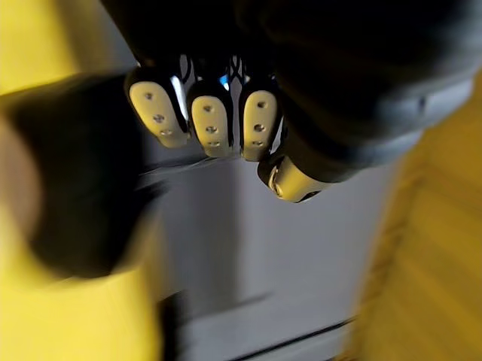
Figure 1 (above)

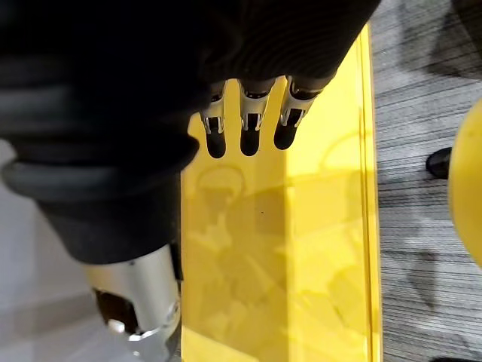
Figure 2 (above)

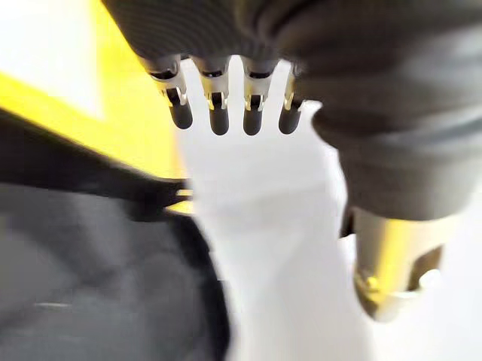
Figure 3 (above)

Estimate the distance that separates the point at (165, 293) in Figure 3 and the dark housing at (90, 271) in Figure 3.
Close to 6.6 cm.
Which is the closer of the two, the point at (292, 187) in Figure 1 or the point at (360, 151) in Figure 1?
The point at (360, 151) in Figure 1 is closest.
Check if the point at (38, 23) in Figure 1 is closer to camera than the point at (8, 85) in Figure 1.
No
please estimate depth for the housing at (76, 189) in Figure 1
Roughly 11.5 cm.
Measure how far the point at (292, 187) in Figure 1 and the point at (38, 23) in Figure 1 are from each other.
I'd say 21.1 cm.
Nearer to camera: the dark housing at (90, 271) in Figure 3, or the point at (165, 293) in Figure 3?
The dark housing at (90, 271) in Figure 3 sits closer.
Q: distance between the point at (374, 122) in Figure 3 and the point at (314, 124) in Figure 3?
About 2.8 cm, straight-line.
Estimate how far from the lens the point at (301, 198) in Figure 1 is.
Maybe 10.8 cm.
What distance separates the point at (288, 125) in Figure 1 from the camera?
The depth is 7.5 cm.
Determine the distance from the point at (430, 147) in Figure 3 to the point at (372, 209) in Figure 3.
Around 3.6 cm.
